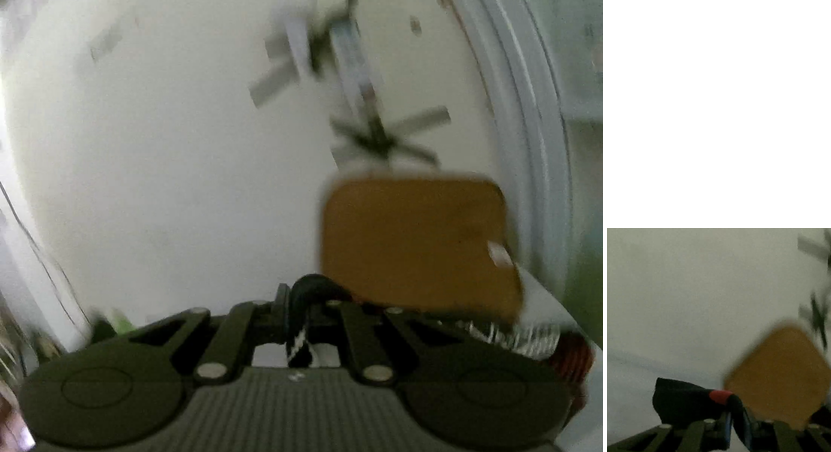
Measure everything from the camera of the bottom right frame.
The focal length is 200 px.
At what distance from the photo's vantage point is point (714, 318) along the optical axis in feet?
1.40

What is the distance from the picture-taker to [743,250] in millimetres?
398

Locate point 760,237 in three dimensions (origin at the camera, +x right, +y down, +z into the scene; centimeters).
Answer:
(8.4, -23.0, 39.6)

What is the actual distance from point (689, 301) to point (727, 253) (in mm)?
127

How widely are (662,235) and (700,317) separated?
0.628 feet

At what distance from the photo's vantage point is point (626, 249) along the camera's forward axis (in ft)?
1.08

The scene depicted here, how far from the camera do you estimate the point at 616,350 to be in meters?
0.39

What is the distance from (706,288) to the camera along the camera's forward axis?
401mm

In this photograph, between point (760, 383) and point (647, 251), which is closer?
point (647, 251)

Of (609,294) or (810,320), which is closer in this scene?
(609,294)

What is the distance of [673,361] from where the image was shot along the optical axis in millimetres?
435

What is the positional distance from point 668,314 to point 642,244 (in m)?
0.15

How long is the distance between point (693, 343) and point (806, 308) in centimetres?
30.6

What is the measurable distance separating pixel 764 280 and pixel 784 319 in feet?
0.37

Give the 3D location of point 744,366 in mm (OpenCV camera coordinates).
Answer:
(61, 66, 485)

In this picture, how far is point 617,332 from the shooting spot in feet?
1.24

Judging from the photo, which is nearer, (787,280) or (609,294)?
(609,294)

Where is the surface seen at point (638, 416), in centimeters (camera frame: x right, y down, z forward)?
(-12.4, 11.0, 26.7)

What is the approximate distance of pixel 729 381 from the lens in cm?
48.6

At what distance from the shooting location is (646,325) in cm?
39.1

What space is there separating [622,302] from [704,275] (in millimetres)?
172
